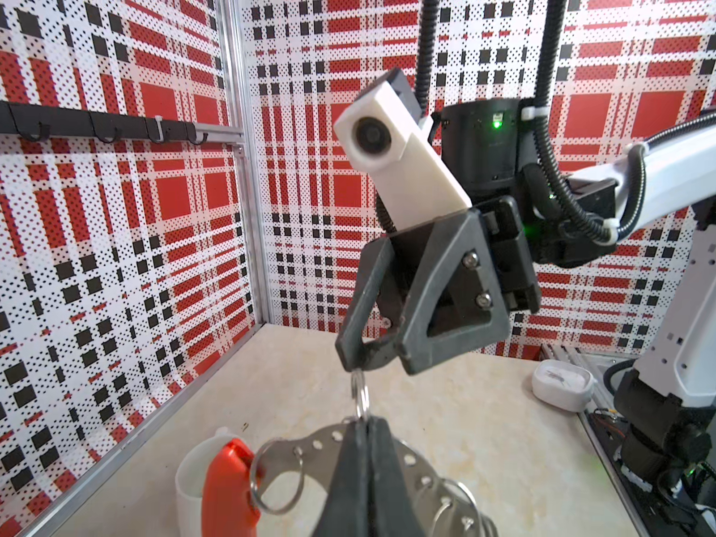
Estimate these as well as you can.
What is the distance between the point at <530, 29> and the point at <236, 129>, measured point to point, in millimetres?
616 millimetres
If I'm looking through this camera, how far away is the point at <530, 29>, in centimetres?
53.6 centimetres
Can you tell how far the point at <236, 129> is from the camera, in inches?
27.1 inches
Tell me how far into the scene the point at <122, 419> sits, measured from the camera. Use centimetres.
54.1 centimetres
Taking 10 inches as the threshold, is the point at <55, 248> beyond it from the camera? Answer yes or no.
Yes
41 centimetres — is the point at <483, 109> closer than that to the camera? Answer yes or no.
Yes
